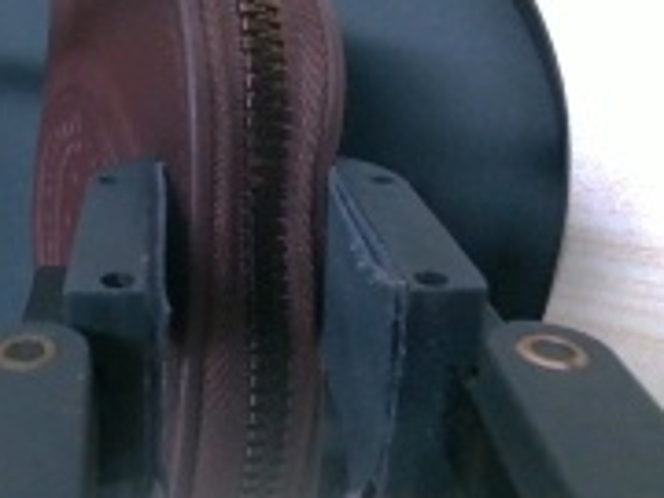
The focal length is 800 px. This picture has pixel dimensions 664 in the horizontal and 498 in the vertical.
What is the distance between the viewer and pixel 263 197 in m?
0.11

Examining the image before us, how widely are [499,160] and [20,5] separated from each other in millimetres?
119

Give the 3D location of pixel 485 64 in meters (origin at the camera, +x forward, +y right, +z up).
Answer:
(0.159, 0.028, 0.035)

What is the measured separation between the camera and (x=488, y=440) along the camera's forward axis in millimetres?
75

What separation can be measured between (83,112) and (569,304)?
9.7cm

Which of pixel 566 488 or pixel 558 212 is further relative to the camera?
pixel 558 212

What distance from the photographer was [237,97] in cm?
10.5

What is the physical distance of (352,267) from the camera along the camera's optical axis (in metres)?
0.09

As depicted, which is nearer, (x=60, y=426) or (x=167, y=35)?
(x=60, y=426)

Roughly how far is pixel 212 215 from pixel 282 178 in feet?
0.04

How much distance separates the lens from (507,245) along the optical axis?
6.41 inches

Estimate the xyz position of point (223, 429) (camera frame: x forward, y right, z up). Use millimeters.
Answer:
(112, -15, -25)

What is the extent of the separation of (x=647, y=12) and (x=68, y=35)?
10.5 cm

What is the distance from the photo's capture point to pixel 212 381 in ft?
0.36

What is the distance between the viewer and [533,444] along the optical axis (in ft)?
0.21

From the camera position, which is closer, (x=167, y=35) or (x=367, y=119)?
(x=167, y=35)

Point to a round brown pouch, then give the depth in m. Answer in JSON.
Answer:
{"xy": [201, 105], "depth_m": 0.102}

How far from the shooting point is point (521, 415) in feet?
0.22
